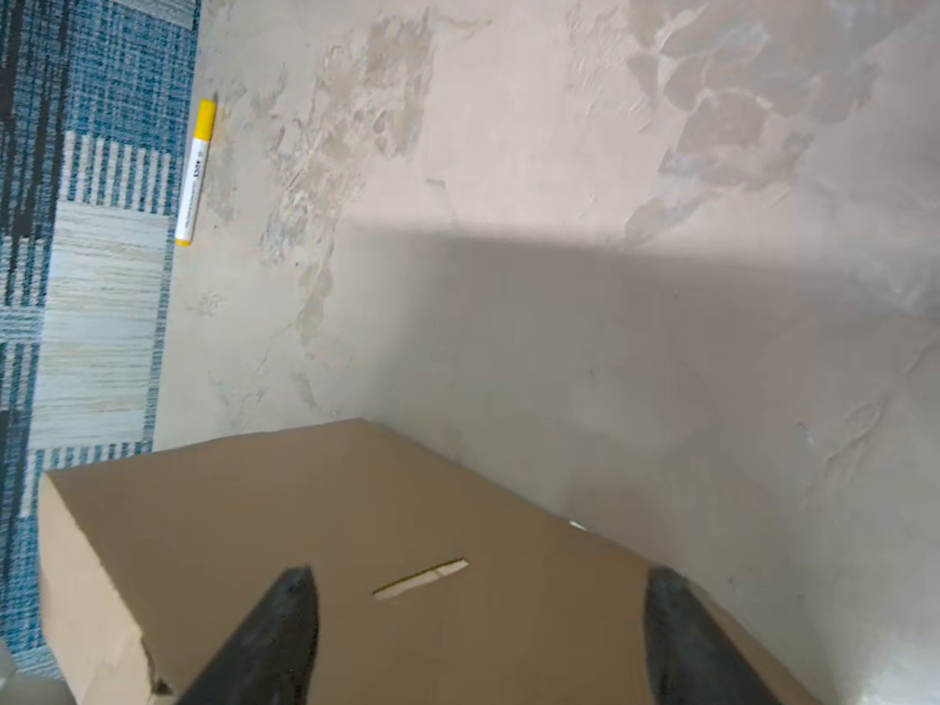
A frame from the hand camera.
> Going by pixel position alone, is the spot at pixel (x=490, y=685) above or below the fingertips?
below
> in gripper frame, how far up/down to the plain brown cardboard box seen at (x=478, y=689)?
6.8 centimetres down
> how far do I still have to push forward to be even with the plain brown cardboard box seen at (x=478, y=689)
2.7 centimetres
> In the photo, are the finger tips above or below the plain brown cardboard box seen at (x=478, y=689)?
above
